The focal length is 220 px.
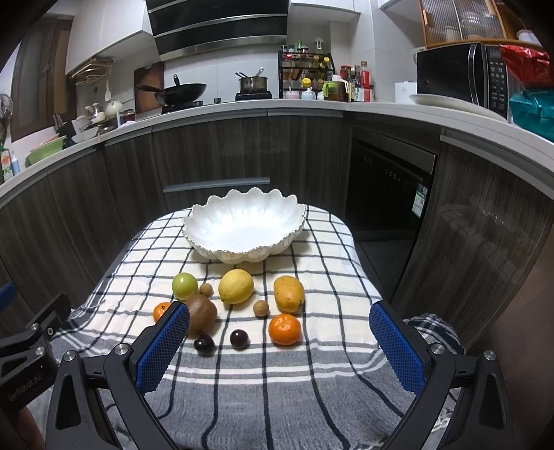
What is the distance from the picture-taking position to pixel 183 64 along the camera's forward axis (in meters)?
1.16

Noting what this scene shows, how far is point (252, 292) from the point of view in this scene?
37.4cm

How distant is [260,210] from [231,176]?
53.8 cm

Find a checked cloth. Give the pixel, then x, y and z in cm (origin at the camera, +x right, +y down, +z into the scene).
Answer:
(332, 278), at (10.5, 10.0, 39.7)

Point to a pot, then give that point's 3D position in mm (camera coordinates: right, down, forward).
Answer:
(252, 84), at (-135, -792, 1035)

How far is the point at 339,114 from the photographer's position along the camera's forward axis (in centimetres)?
92.1

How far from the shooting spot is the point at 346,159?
1030 mm

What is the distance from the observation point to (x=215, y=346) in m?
0.27

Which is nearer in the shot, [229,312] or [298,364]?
[298,364]

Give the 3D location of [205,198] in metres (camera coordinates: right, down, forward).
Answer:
(-0.379, -0.142, 1.118)

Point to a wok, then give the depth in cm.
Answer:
(180, 91), 96.6 cm

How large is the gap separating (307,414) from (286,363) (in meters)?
0.08

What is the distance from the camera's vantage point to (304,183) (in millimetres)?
1097

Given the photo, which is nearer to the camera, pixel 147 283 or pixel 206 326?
pixel 206 326

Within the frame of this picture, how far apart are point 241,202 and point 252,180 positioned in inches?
19.58

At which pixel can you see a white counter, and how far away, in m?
(311, 108), 0.906 m

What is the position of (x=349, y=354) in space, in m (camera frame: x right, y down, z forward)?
(0.102, 0.180, 0.256)

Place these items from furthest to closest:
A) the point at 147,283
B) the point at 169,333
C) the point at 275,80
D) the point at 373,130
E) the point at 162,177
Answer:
the point at 275,80, the point at 162,177, the point at 373,130, the point at 147,283, the point at 169,333

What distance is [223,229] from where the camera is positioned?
552 millimetres

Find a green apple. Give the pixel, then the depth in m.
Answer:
(184, 286), 0.337 m

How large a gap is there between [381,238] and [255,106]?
76.5 centimetres

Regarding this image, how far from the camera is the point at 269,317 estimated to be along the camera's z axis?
12.77 inches

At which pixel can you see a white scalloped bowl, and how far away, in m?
(244, 225), 0.571 m
